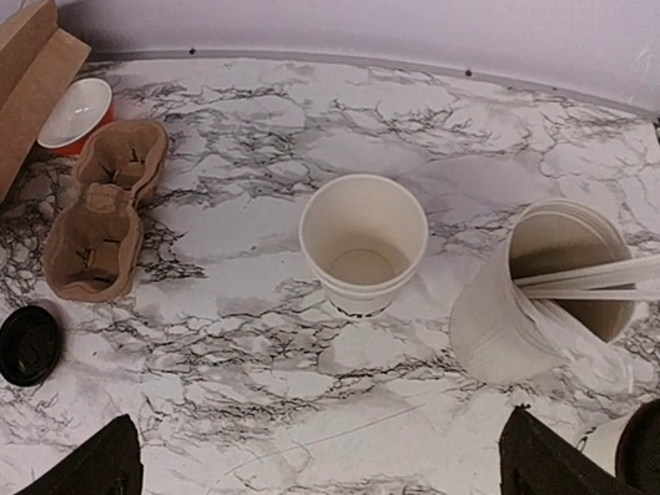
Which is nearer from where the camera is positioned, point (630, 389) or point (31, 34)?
point (630, 389)

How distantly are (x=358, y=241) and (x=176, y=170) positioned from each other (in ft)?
0.789

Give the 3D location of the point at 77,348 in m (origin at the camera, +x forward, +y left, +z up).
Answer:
(0.386, 0.260, -0.108)

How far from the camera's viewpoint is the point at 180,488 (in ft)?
1.081

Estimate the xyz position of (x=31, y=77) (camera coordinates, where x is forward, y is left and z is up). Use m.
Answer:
(0.421, 0.376, 0.210)

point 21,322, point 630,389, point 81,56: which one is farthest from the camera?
point 81,56

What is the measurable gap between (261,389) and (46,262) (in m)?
0.246

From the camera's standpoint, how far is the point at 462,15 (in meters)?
0.473

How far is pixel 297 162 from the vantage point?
0.473 meters

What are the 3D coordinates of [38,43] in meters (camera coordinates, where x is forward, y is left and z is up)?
(0.414, 0.370, 0.256)

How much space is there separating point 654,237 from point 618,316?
271mm

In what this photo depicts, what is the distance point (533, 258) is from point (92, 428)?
1.407 ft

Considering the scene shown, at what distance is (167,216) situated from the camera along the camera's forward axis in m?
0.449

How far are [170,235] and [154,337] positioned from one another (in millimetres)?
112

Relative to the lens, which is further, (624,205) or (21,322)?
(624,205)

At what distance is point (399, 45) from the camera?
21.20 inches

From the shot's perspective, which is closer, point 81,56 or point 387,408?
point 387,408

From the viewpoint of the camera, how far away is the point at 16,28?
1.226 feet

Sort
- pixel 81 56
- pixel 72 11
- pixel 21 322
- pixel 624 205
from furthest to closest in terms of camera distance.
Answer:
1. pixel 72 11
2. pixel 81 56
3. pixel 624 205
4. pixel 21 322

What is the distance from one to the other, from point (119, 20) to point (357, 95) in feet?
1.311

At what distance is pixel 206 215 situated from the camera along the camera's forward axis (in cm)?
44.8

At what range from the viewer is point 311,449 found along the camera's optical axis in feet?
1.132

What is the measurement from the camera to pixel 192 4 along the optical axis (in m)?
0.518
